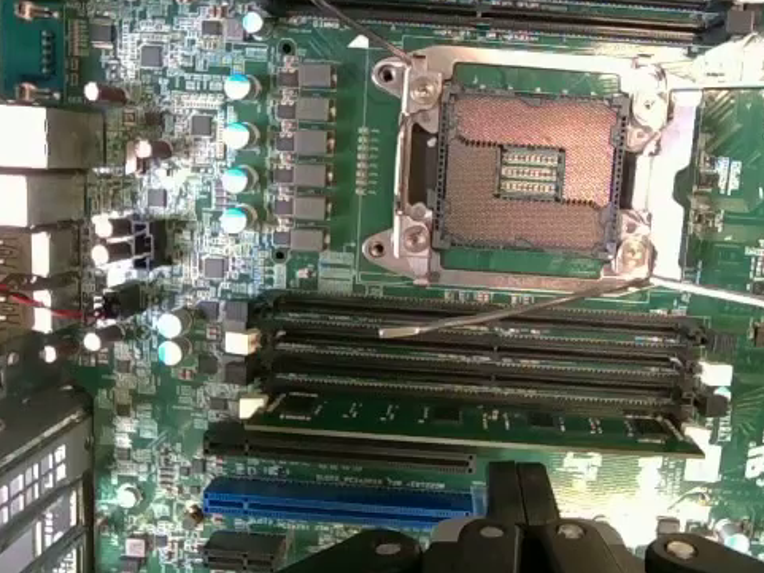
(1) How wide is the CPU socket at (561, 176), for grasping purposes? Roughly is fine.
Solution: 9 cm
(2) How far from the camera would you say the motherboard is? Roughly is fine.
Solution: 20 cm
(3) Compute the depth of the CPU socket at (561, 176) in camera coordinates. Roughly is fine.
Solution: 20 cm
